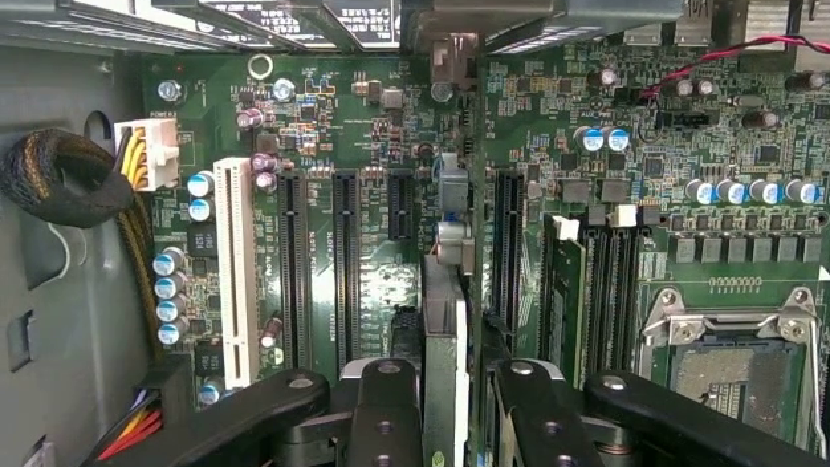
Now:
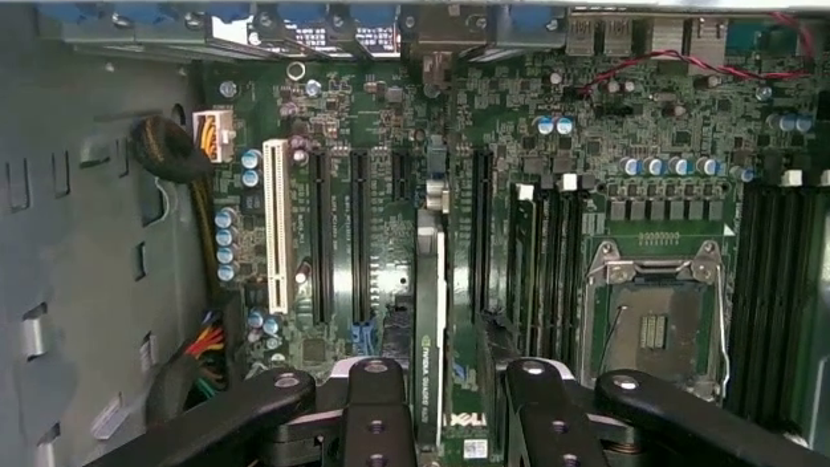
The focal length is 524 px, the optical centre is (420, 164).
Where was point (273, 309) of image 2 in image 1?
[231, 383]
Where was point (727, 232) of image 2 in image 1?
[823, 277]
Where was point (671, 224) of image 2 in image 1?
[752, 267]
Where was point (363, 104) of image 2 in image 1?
[351, 110]
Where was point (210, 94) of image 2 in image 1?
[148, 97]
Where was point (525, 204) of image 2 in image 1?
[568, 246]
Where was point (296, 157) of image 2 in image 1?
[259, 182]
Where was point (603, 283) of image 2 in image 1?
[664, 342]
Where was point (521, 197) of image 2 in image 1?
[562, 235]
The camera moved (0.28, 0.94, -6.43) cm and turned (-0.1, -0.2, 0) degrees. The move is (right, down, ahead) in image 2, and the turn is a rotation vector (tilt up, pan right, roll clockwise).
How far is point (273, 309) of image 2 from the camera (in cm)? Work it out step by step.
Same point in image 1: (231, 383)
Lens distortion: small
With the camera's turn undone = (231, 383) rotated by (0.1, 0.2, 0) degrees = (233, 382)
Shift in y = 382 - 309 = 73 px
Pixels from centre = 382 - 164 = 218 px
Depth = (focal length × move down - pixels from centre × move ahead) / shift = (524 × 0.94 - 218 × (-6.43)) / 73 = (492.56 - (-1401.74)) / 73 = 1894.3 / 73 = 25.9 cm
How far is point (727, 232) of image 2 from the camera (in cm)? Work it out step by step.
Same point in image 1: (823, 277)
Lens distortion: small
With the camera's turn undone = (823, 277) rotated by (0.1, 0.2, 0) degrees = (826, 276)
Shift in x = 826 - 727 = 99 px
Pixels from centre = 826 - 420 = 406 px
Depth = (focal length × move right - pixels from centre × move ahead) / shift = (524 × 0.28 - 406 × (-6.43)) / 99 = (146.72 - (-2610.58)) / 99 = 2757.3 / 99 = 27.9 cm
